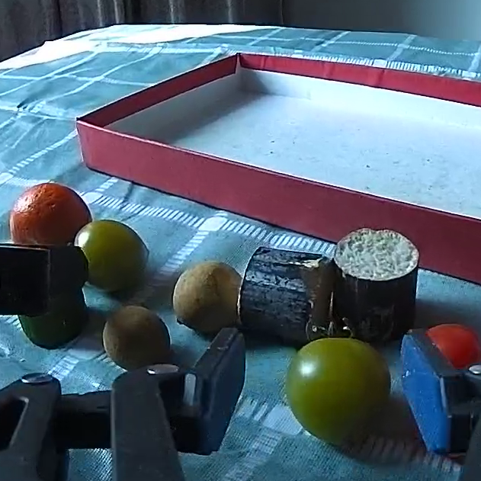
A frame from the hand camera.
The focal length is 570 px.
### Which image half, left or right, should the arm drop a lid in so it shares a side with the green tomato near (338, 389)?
right

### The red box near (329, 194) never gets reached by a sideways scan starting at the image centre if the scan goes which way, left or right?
left

